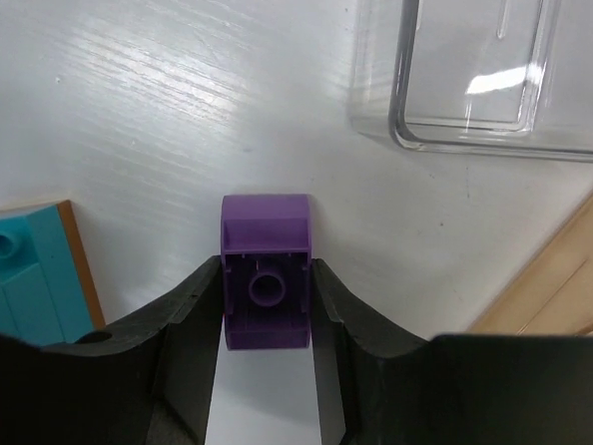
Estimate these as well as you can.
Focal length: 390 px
- the cyan lego at <17, 284> horizontal side vs hand: left
